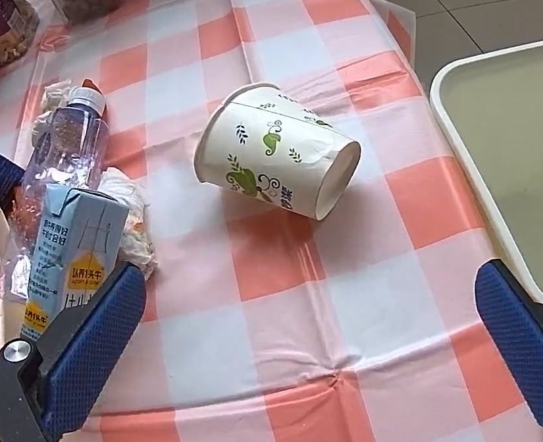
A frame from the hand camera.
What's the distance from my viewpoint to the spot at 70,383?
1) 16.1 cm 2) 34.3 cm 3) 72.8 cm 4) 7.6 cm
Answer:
4
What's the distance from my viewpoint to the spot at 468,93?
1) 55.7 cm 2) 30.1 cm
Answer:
2
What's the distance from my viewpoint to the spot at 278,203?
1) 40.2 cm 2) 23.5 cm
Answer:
2
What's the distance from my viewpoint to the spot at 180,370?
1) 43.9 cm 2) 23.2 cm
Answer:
2
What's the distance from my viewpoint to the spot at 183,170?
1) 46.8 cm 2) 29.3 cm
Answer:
2
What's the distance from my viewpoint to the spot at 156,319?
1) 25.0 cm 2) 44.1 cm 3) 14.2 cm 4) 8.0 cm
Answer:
1
